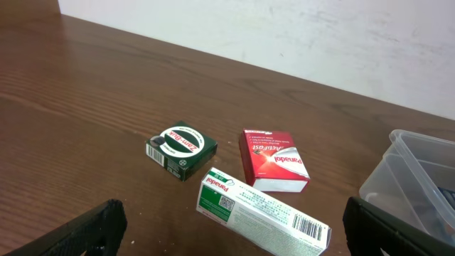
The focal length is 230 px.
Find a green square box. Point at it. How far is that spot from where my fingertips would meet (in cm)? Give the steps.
Where the fingertips would meet: pixel (227, 210), depth: about 9.5 cm
Green square box: pixel (180, 148), depth: about 27.9 cm
Ahead = object depth - fingertip depth = 27.9 - 9.5 = 18.4 cm
Right of the fingertips: about -5.8 cm
Down from the fingertips: about -0.9 cm
Distance = sqrt(ahead^2 + right^2 + down^2) = sqrt(18.4^2 + (-5.8)^2 + (-0.9)^2) = 19.3 cm
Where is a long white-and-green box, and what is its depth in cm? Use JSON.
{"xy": [279, 227], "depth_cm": 20.0}
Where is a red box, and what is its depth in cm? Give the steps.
Location: (274, 167)
Edge pixels: (242, 159), (302, 161)
Size in the image = sqrt((302 - 242)^2 + (161 - 159)^2) = 60 px
Real size: about 7.7 cm
Depth = focal length * real size / size in the image = 230 * 7.7 / 60 = 29.5 cm
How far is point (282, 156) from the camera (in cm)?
29.8
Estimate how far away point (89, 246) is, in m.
0.073
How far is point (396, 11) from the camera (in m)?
0.464
